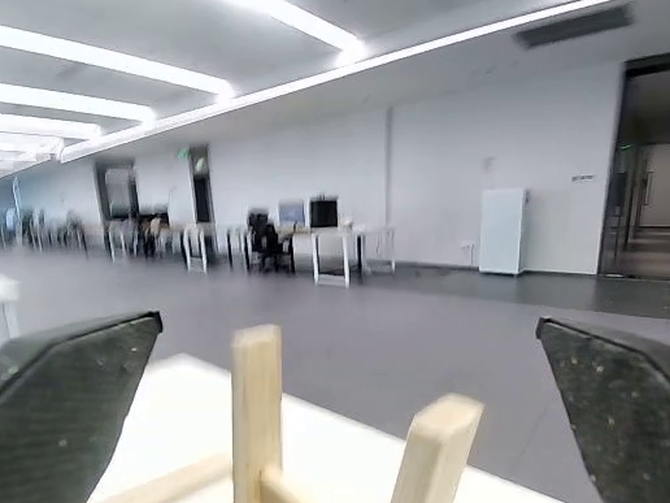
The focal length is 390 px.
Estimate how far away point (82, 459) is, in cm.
7.0
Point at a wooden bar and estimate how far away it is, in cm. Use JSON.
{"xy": [442, 430], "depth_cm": 15.3}
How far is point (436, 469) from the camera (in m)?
0.155
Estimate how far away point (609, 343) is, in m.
0.072
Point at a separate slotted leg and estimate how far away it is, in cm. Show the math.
Pixel: (257, 347)
Edge pixels: (234, 457), (281, 456)
Apparent size = √((281 − 234)² + (457 − 456)²) = 47 px
Physical size ≈ 2.9 cm
Depth = focal length × physical size / apparent size = 390 × 2.9 / 47 = 24.1 cm
